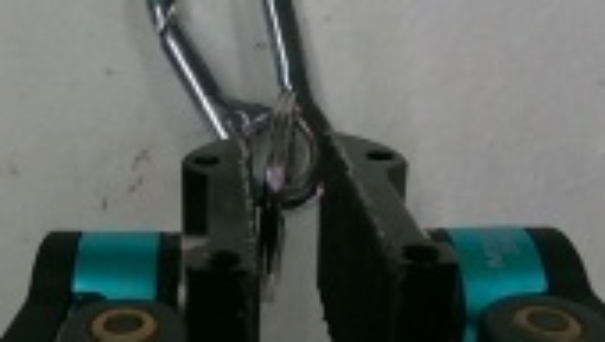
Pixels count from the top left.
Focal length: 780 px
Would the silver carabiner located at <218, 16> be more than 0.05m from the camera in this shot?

Yes.

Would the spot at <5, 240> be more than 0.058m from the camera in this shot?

Yes.

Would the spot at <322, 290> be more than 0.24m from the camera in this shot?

No.

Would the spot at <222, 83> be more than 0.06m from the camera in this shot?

Yes.

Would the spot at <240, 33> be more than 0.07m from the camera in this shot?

Yes.

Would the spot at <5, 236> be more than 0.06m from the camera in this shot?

Yes.

